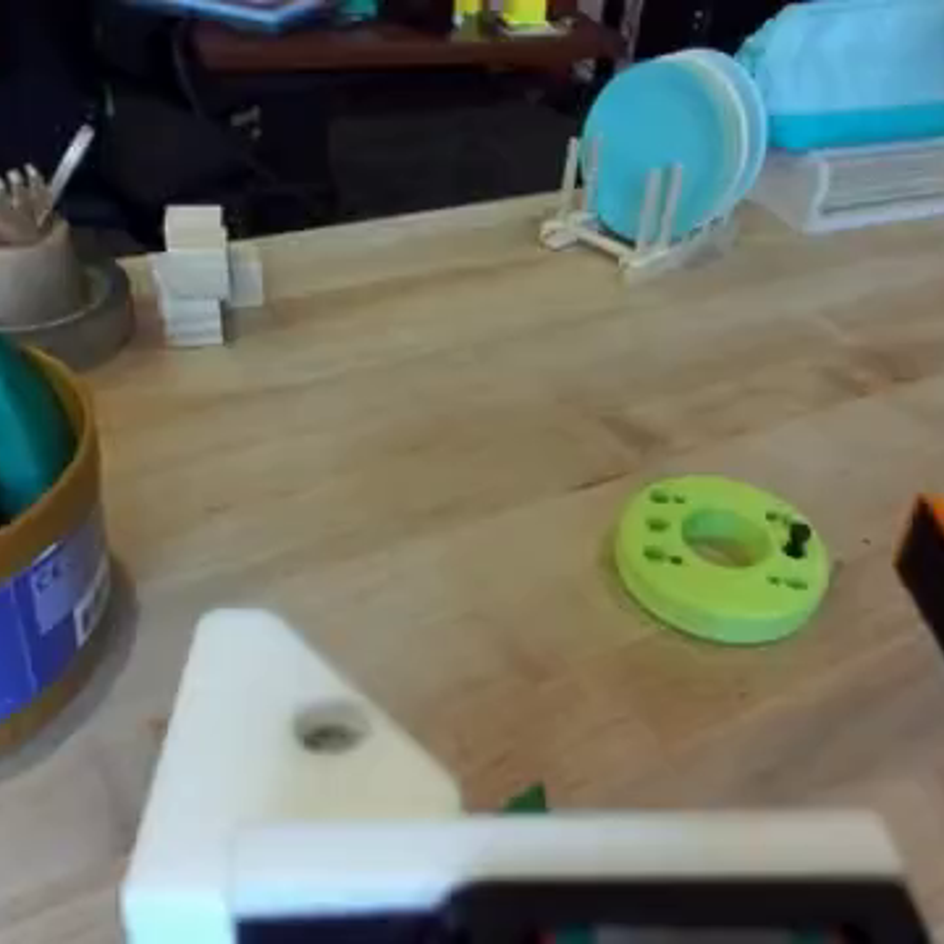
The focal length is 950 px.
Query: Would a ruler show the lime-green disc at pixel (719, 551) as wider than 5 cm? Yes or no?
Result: Yes
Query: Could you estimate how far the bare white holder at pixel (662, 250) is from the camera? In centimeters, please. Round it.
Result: 65
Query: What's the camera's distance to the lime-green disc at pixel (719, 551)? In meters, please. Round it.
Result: 0.43
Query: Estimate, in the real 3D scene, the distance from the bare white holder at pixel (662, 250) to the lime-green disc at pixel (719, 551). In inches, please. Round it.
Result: 11
